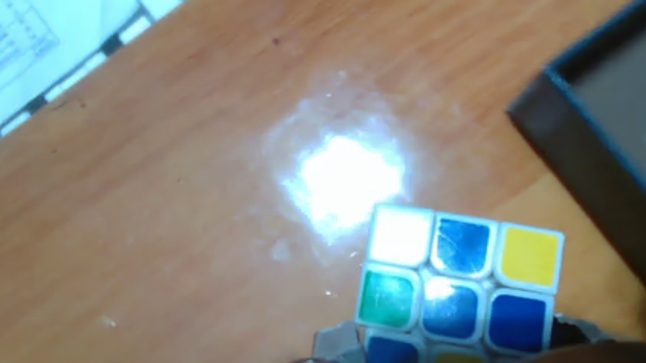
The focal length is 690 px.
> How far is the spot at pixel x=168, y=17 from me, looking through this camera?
327 millimetres.
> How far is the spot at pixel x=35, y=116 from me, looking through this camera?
325 millimetres.
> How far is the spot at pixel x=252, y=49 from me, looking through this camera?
322 millimetres.
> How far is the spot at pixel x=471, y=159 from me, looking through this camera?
308 millimetres.
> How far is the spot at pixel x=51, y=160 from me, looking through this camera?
322 millimetres.
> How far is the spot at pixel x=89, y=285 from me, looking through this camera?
313 millimetres.
